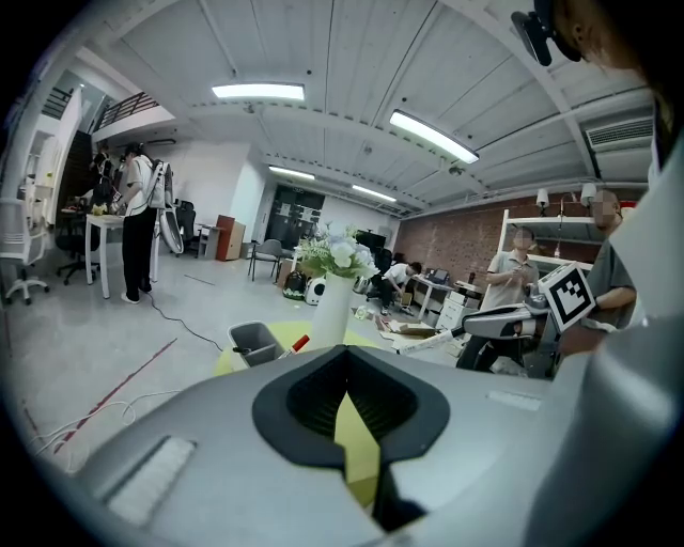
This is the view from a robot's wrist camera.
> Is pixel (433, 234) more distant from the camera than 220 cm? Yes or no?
Yes
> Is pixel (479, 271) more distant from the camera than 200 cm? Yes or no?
Yes
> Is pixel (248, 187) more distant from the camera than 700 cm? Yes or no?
No
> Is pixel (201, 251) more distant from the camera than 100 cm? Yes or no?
Yes
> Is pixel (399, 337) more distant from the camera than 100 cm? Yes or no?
Yes
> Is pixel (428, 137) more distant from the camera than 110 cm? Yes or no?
Yes
